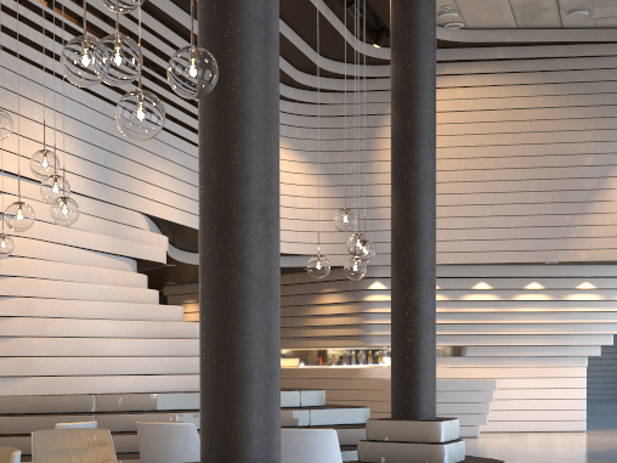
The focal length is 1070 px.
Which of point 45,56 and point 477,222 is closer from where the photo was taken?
point 45,56

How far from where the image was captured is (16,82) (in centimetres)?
961

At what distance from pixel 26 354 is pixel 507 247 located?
9.41 meters

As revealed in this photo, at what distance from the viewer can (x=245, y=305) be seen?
15.7 ft

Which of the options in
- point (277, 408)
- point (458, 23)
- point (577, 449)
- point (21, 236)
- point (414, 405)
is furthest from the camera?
point (458, 23)

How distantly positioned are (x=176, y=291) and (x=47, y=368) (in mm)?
11228

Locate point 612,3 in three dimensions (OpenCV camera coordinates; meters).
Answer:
(4.16, -3.08, 16.01)

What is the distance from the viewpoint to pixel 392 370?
358 inches

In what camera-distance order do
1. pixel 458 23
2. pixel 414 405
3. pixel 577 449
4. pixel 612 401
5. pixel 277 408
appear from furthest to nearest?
pixel 612 401 > pixel 458 23 > pixel 577 449 > pixel 414 405 > pixel 277 408

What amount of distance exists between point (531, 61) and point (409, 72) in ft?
27.7

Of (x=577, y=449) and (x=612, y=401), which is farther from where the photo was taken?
(x=612, y=401)

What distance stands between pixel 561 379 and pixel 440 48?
5803 millimetres

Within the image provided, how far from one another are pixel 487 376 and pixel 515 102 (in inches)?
173

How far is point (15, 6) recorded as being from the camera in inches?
381

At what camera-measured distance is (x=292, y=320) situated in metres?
18.7

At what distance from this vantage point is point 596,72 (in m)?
17.2

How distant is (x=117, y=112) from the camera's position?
11.9ft

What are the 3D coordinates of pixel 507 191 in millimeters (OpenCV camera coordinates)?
(3012, -570, 17102)

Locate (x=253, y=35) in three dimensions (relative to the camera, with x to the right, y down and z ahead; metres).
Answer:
(-0.25, -0.86, 4.94)

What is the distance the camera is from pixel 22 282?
31.2 feet

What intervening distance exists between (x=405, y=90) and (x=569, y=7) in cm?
769

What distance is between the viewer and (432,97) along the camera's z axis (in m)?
9.30

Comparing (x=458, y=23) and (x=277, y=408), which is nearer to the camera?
(x=277, y=408)
